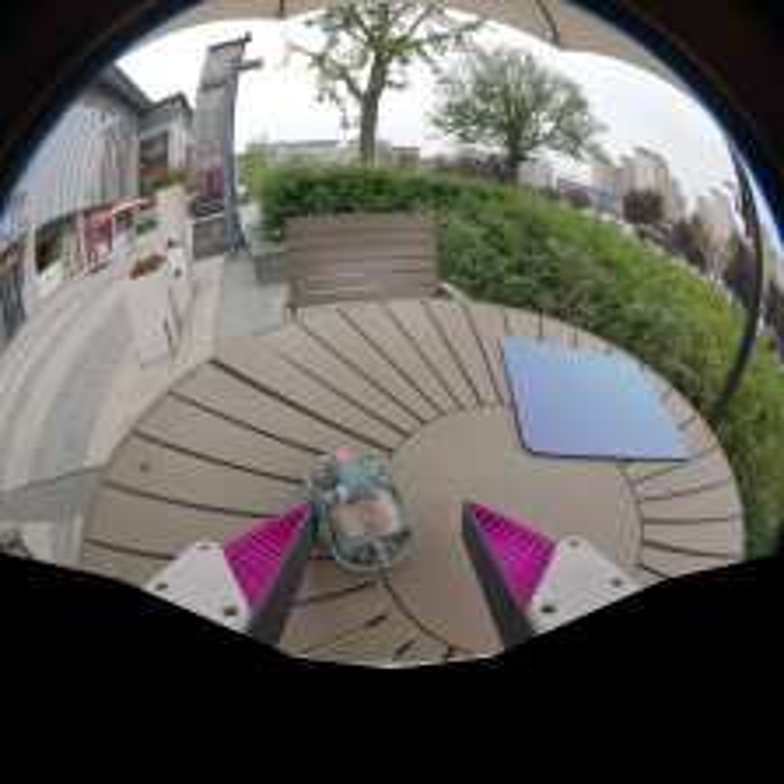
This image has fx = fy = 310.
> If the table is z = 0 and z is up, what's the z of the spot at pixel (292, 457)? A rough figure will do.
approximately 0.00 m
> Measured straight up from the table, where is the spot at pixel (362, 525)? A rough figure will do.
approximately 0.04 m
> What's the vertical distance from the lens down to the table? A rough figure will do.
approximately 0.20 m
